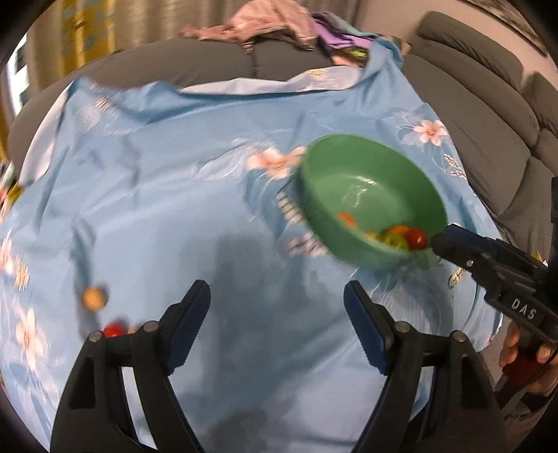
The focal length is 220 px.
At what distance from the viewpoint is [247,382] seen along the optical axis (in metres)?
0.154

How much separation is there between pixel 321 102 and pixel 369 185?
28.7cm

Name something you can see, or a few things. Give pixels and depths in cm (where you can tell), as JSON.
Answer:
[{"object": "grey sofa", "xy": [480, 115]}, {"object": "small yellowish fruit", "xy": [93, 297]}, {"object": "bowl", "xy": [366, 166], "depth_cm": 31.7}]

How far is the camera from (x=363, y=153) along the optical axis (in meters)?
0.304

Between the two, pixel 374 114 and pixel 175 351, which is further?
pixel 374 114

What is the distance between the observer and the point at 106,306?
0.171 m

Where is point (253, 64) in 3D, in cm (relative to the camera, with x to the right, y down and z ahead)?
(-7.4, -45.0, 46.2)

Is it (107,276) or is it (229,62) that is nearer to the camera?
(107,276)

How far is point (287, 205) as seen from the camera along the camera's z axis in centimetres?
24.8

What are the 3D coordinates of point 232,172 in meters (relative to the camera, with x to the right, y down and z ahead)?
(-0.068, -0.080, 0.295)

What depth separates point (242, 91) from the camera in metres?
0.463

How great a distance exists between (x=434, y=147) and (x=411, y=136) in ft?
0.269

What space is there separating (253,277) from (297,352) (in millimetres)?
92

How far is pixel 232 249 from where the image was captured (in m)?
0.242

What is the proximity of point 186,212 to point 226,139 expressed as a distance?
181 mm

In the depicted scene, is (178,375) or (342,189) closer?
(178,375)

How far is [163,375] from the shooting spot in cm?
4.6

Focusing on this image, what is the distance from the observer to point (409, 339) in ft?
0.198
